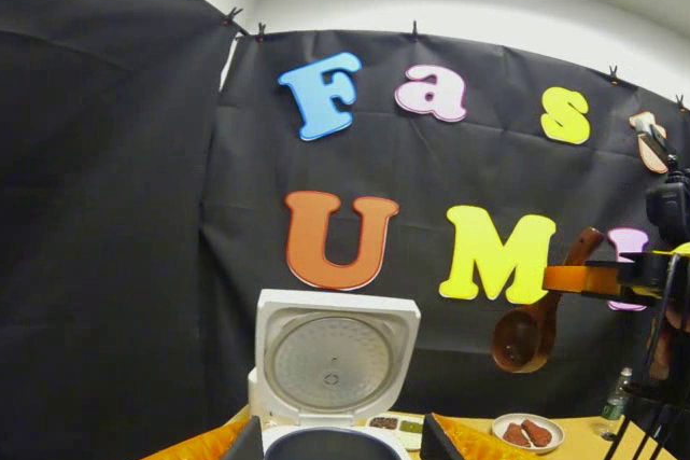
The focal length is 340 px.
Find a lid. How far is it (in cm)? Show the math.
Position in the image: (336, 339)
Opposite edges: (255, 355), (408, 363)
Size in pixels = sqrt((408 - 255)^2 + (363 - 355)^2) = 153 px
Actual size: about 21.9 cm
Depth = focal length * actual size / size in pixels = 340 * 21.9 / 153 = 48.7 cm
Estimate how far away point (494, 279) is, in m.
0.89
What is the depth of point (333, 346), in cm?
46.2
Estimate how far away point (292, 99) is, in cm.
91.0
